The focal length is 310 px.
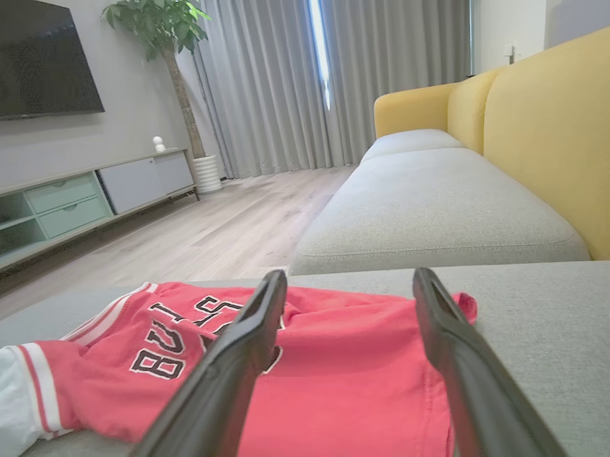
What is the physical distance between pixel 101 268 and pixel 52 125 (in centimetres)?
119.5

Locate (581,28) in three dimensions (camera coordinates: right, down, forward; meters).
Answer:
(1.019, -0.754, 1.057)

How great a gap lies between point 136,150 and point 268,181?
1.217 metres

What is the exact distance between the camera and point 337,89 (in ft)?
11.516

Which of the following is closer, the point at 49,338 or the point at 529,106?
the point at 49,338

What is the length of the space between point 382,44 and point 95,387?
12.135 ft

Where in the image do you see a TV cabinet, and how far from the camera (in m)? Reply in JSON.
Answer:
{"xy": [65, 203], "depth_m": 2.056}

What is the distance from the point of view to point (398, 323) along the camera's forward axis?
0.242 meters

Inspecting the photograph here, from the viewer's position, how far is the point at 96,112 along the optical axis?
257.0 cm

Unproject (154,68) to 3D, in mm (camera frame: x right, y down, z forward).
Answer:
(-1423, -1522, 3272)

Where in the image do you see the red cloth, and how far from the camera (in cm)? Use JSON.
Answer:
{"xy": [345, 374], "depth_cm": 23.2}

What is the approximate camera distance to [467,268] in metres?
0.389

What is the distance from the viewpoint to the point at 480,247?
0.505m

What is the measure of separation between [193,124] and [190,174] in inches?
24.16

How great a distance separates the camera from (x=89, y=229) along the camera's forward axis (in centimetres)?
217.5

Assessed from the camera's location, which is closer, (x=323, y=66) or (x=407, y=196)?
(x=407, y=196)

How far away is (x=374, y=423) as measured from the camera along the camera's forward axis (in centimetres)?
18.9

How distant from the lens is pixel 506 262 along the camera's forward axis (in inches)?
19.14

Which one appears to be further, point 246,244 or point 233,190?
point 233,190
